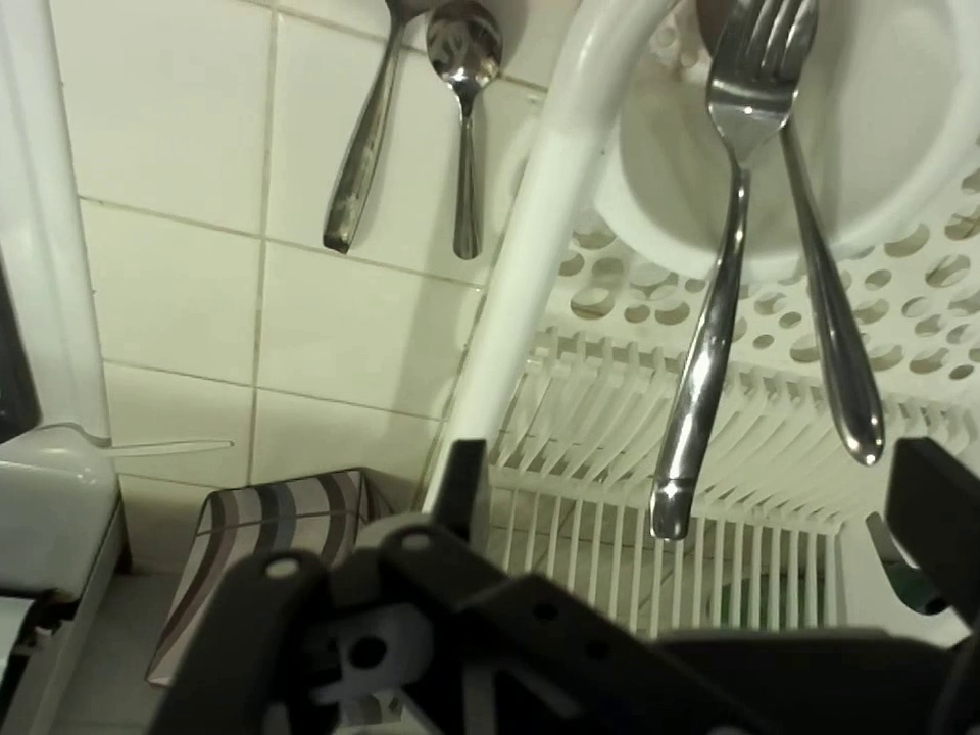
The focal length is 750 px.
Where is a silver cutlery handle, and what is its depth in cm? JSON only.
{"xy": [845, 365], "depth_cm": 23.4}
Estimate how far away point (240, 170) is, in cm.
34.0
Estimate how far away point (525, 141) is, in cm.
33.2
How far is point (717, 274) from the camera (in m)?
0.25
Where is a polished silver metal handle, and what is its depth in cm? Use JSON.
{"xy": [469, 217], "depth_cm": 35.9}
